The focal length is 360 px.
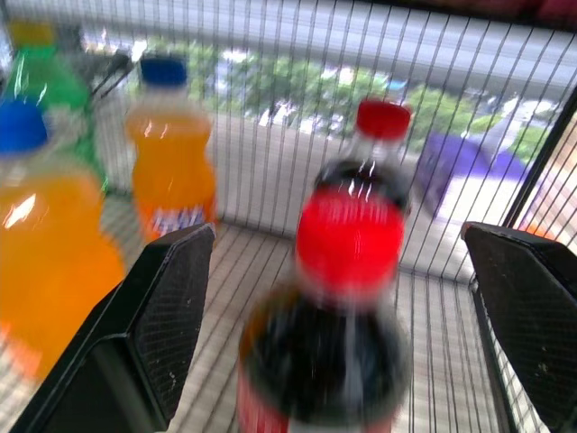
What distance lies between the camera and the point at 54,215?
0.492 ft

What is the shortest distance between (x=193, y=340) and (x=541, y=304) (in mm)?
75

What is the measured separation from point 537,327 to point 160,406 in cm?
7.7

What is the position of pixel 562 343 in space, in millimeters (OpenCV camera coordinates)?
(52, 24, 66)

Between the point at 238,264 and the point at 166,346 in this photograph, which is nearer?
the point at 166,346

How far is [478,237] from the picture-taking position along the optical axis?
9.3cm

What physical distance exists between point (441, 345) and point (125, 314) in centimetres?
27.5

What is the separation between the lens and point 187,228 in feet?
0.304

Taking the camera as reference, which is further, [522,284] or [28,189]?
[28,189]

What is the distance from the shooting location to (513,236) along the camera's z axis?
80 mm

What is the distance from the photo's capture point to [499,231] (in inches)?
3.37

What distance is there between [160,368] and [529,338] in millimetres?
76

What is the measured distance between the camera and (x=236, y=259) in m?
0.315

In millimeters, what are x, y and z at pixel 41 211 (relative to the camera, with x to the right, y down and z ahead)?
(-100, -2, 146)

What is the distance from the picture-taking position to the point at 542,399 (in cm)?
7.0

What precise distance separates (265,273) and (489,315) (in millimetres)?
229

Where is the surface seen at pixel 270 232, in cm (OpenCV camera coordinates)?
(-1.2, 1.6, 35.2)

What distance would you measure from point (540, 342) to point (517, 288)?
0.012m

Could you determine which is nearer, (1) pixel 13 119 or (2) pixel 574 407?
(2) pixel 574 407

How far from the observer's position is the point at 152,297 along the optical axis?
63 mm

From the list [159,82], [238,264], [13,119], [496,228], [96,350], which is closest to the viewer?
[96,350]

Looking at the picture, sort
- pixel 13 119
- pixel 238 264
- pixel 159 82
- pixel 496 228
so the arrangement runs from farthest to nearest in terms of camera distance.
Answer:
pixel 238 264
pixel 159 82
pixel 13 119
pixel 496 228

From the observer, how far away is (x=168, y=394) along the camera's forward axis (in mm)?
69
